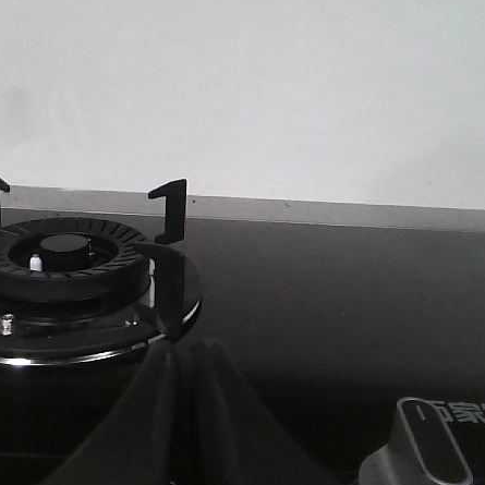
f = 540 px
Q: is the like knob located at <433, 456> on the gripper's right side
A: yep
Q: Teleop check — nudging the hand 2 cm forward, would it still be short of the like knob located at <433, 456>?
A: yep
